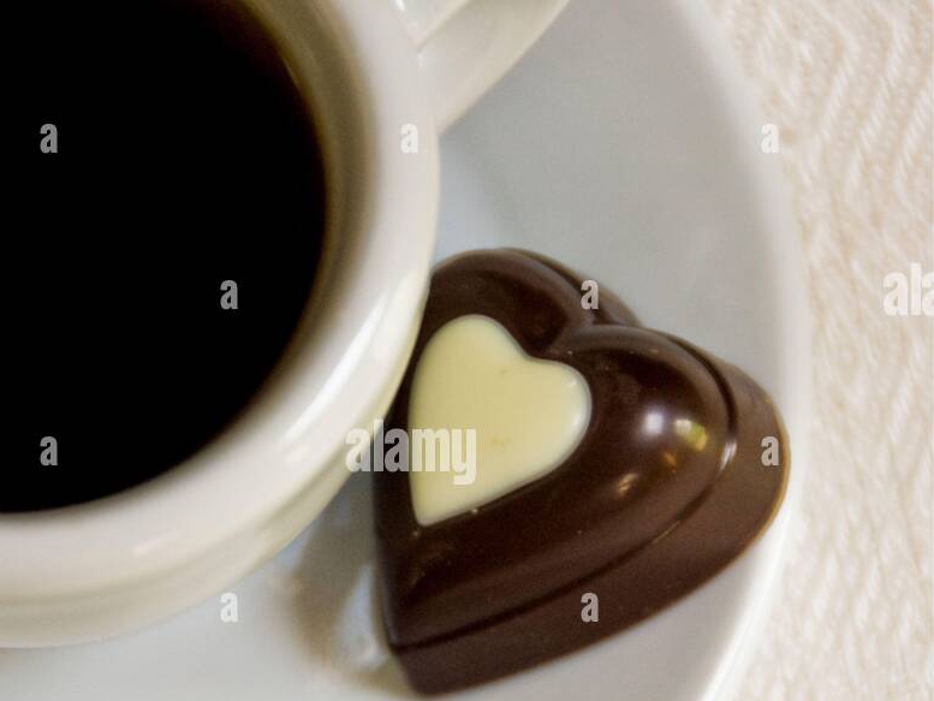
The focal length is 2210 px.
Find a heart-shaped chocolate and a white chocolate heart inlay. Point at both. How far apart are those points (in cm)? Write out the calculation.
Heart-shaped chocolate: pixel (558, 470), depth ≈ 18.2 cm
White chocolate heart inlay: pixel (488, 417), depth ≈ 18.3 cm
Gap across the image ≈ 0.7 cm
Depth gap = 18.3 - 18.2 = 0.1 cm
Total distance = √(gap across the image² + depth gap²) = √(0.7² + 0.1²) = 0.7 cm
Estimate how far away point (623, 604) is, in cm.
18.2
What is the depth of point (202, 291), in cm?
18.0
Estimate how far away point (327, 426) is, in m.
0.159
